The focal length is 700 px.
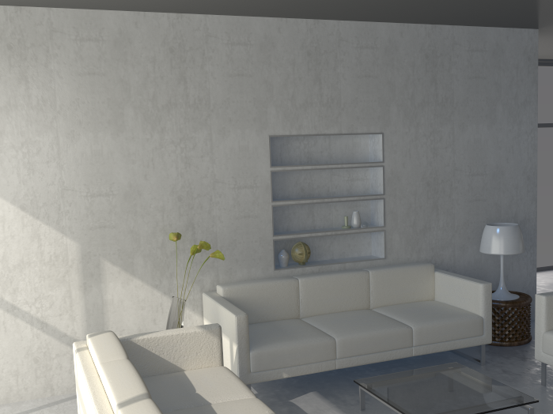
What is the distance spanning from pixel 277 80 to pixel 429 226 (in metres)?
1.70

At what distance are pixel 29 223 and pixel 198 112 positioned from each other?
4.34ft

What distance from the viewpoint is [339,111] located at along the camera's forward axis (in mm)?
5254

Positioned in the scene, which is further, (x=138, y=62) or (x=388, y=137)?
(x=388, y=137)

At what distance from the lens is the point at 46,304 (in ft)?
15.2

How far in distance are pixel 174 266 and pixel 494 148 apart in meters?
2.81

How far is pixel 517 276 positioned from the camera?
5.93 m

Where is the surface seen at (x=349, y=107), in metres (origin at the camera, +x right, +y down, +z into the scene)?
(0.55, -0.75, 5.28)

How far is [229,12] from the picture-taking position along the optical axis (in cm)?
480

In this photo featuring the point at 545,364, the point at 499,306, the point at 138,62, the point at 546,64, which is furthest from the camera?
the point at 546,64

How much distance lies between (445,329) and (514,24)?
2.56m

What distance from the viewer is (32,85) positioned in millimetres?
4518

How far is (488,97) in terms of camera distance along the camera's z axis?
5.70 m

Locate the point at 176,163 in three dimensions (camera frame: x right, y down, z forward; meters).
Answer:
(-0.68, -0.30, 4.86)

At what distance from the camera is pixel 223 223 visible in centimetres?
500

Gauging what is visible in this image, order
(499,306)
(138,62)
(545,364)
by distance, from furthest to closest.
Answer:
(499,306) → (138,62) → (545,364)

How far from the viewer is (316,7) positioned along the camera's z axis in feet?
15.4

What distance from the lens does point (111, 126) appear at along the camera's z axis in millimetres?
4696

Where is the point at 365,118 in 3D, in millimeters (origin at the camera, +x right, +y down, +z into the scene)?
(681, -670, 5333)

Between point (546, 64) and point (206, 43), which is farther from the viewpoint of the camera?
point (546, 64)

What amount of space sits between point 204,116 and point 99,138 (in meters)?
0.72

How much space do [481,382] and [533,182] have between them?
2.51 m

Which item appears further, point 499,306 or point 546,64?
point 546,64
